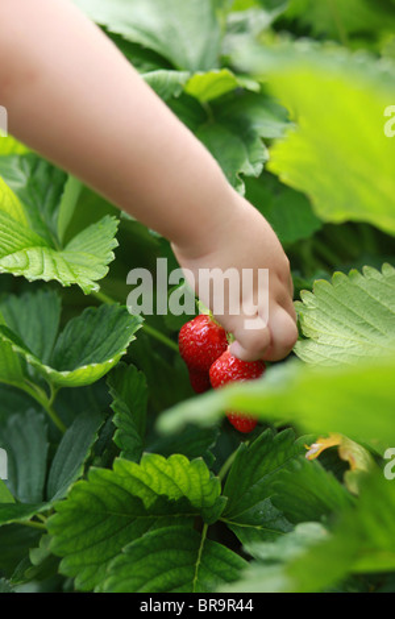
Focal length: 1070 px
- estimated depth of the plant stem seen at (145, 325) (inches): 21
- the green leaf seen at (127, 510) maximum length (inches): 3
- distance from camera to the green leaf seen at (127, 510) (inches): 17
